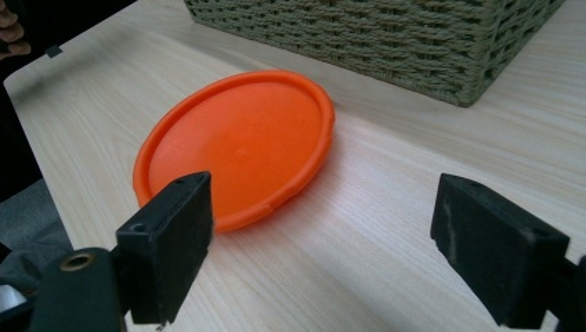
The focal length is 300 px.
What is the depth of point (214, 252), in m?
0.18
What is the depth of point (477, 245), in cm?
7.7
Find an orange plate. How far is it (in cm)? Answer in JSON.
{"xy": [246, 130], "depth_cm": 23.4}
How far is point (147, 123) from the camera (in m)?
0.29
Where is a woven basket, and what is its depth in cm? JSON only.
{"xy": [436, 46], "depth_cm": 18.6}
